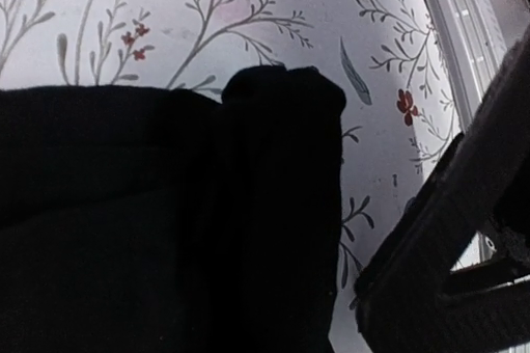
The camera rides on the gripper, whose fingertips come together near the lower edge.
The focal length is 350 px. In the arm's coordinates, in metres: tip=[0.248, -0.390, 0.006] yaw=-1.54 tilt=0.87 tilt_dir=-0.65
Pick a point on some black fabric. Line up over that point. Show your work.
Black fabric: at (149, 232)
Spot straight below the gripper: (271, 341)
Offset right in the image ≈ -0.039 m
Offset up in the image ≈ 0.034 m
Image right, in the arm's axes = (cos(yaw), sin(yaw)) = (cos(-1.54), sin(-1.54)) = (0.031, -1.000)
Image up, in the arm's axes = (-sin(yaw), cos(yaw)) = (1.000, 0.031)
Move = offset right * image right + offset up * image up = -0.039 * (0.031, -1.000) + 0.034 * (1.000, 0.031) = (0.033, 0.040) m
Goal = tip + move = (0.248, -0.390) + (0.033, 0.040) = (0.281, -0.350) m
Distance to move = sqrt(0.033^2 + 0.040^2) = 0.052 m
Lined up before moving (within 0.02 m)? 0.052 >= 0.02, so no
